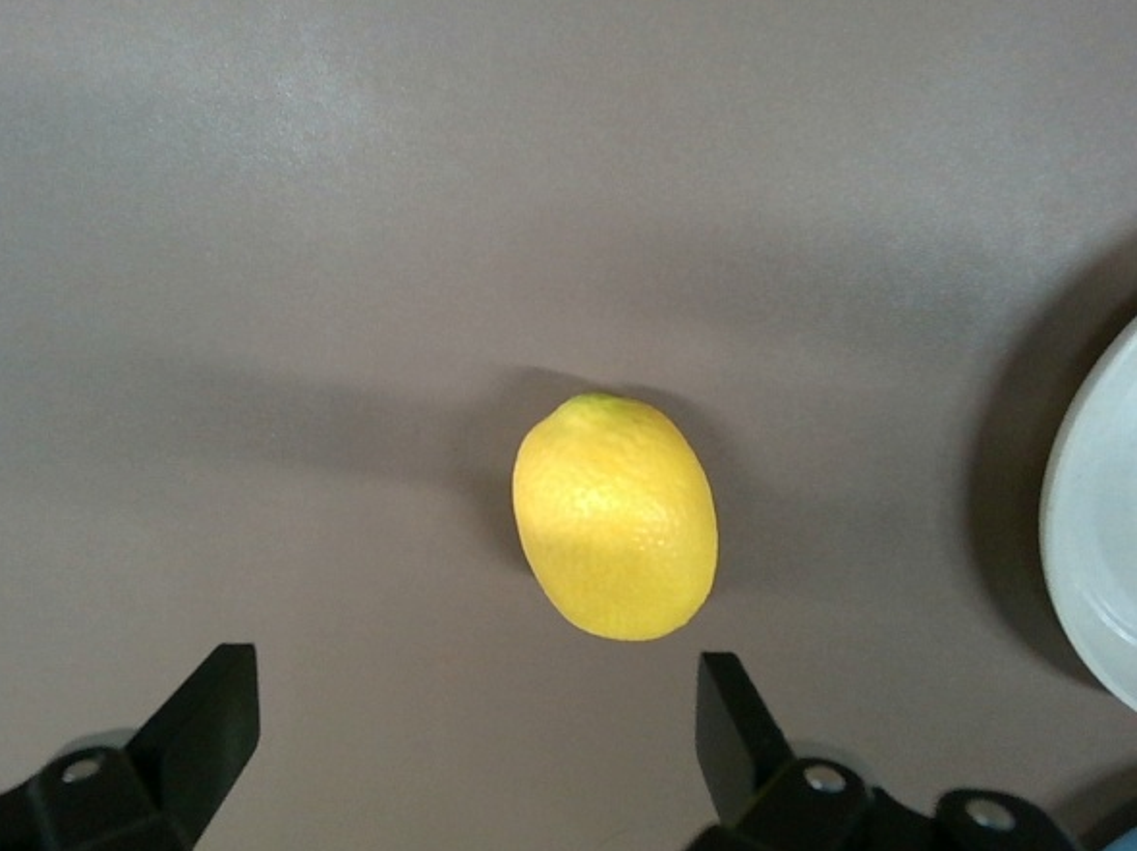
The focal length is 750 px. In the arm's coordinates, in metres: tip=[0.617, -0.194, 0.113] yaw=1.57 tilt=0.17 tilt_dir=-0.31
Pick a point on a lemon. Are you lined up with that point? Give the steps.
Lemon: at (616, 516)
Going straight down, the gripper lands at: (513, 493)
Gap right in the image ≈ 0.034 m
Gap up in the image ≈ 0.016 m (measured parallel to the ground, though from here the point appears below the landing spot)
Image right, in the arm's axes = (cos(yaw), sin(yaw)) = (cos(1.57), sin(1.57)) = (0.001, 1.000)
Image up, in the arm's axes = (-sin(yaw), cos(yaw)) = (-1.000, 0.001)
Move = gap right × image right + gap up × image up = 0.034 × (0.001, 1.000) + 0.016 × (-1.000, 0.001) = (-0.016, 0.034) m
Goal = tip + move = (0.617, -0.194) + (-0.016, 0.034) = (0.601, -0.160) m
Length of the move = √((-0.016)² + 0.034²) = 0.038 m
Lined up (within 0.02 m)? 0.038 ≥ 0.02, so no
